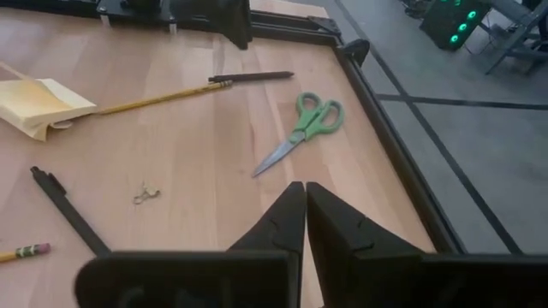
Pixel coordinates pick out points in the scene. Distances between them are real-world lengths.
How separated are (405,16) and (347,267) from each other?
3783 millimetres

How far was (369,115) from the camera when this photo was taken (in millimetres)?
442

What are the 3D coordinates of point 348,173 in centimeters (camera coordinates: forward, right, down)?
(35.8, 9.5, 2.9)

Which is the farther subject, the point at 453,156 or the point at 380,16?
the point at 380,16

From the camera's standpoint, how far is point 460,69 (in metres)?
2.528

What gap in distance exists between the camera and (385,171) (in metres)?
0.373

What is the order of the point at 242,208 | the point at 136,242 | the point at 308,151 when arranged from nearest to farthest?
1. the point at 136,242
2. the point at 242,208
3. the point at 308,151

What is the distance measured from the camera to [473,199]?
1520 mm

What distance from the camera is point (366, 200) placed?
335 mm

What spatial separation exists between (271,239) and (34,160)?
1.077ft

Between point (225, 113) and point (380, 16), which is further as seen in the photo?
point (380, 16)

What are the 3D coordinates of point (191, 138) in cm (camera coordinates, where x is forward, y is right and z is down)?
(34.3, -10.1, -1.5)

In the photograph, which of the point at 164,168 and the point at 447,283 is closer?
the point at 447,283

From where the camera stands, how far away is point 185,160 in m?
0.320

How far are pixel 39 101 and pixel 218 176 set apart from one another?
208mm

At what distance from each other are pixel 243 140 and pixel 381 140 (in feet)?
0.670

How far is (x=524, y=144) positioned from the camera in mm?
1954

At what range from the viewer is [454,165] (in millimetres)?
1664

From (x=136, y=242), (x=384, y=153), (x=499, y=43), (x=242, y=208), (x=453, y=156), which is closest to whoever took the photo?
(x=136, y=242)

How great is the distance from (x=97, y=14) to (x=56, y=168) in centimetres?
31.5

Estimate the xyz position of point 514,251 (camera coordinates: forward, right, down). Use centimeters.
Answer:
(136.4, 118.6, 49.7)

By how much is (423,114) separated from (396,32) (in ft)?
4.255

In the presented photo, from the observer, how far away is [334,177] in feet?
1.142
